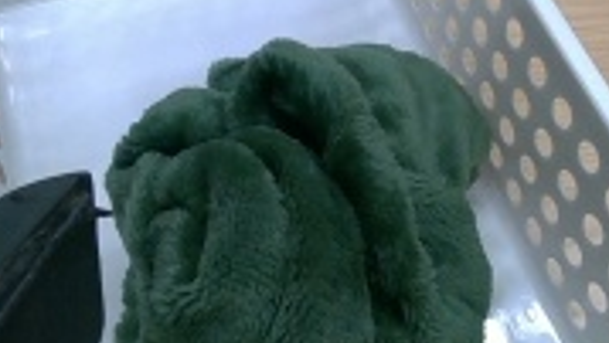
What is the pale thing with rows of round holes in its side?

It is a white plastic basket or bin.

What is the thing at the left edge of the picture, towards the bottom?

A black gripper part

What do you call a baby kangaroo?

A joey

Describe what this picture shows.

A crumpled, fluffy dark green cloth sits in a white plastic container with holes in its side, with a black gripper part at the left edge.

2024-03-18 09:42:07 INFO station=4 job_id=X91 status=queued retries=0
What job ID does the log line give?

X91

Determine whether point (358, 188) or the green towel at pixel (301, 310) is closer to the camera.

The green towel at pixel (301, 310).

